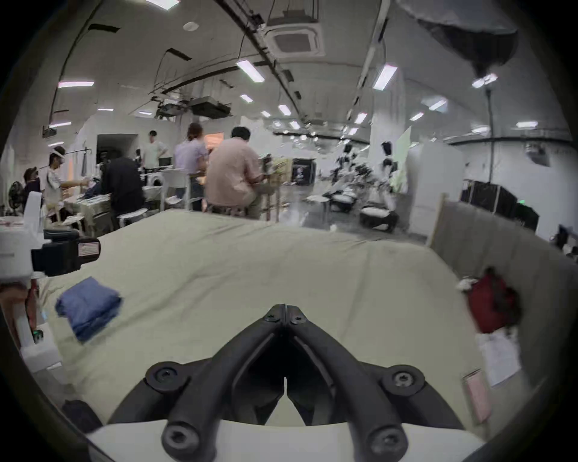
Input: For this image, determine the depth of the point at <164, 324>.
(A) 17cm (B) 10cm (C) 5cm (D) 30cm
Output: (D) 30cm
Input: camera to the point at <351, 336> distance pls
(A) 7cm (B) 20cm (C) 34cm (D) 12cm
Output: (C) 34cm
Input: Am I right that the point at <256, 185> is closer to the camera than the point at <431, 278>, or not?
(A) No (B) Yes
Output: (A) No
